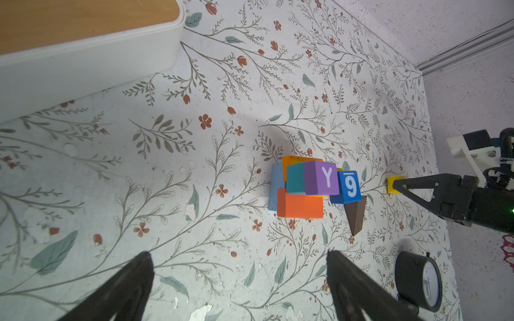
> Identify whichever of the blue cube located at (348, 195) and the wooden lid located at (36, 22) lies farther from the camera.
The blue cube.
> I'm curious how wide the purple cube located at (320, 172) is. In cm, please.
3.3cm.
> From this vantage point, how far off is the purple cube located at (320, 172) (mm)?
167mm.
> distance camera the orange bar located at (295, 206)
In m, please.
0.203m.
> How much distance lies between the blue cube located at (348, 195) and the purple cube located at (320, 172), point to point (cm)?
4.3cm.
